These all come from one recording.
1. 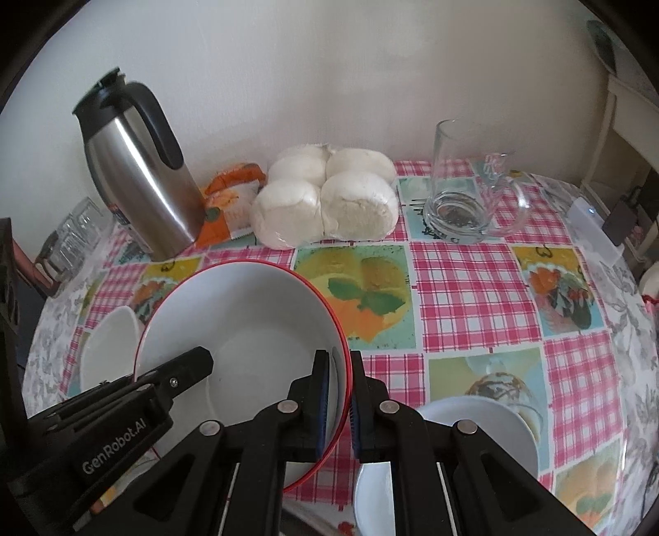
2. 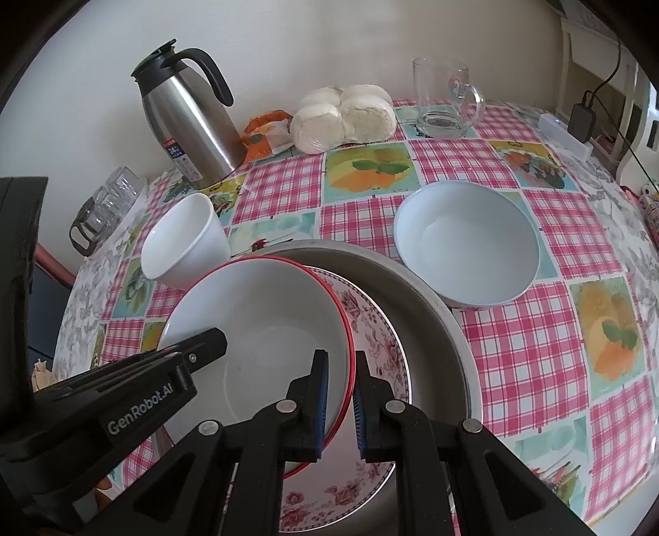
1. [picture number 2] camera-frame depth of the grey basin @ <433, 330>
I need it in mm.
Roughly 134 mm from the viewpoint.
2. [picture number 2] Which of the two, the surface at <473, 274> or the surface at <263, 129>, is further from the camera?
My answer is the surface at <263, 129>.
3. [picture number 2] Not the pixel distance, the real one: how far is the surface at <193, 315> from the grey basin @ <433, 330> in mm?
About 141 mm, straight-line.
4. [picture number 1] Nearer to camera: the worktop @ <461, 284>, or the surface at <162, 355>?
Going with the surface at <162, 355>.
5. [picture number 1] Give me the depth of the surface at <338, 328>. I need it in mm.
That's 101 mm.
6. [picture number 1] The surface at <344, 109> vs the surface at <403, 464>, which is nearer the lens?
The surface at <403, 464>.
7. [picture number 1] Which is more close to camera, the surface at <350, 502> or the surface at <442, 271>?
The surface at <350, 502>, I think.
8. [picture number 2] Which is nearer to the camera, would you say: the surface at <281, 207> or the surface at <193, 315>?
The surface at <193, 315> sits closer.
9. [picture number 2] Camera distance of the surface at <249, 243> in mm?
The surface at <249, 243> sits about 281 mm away.
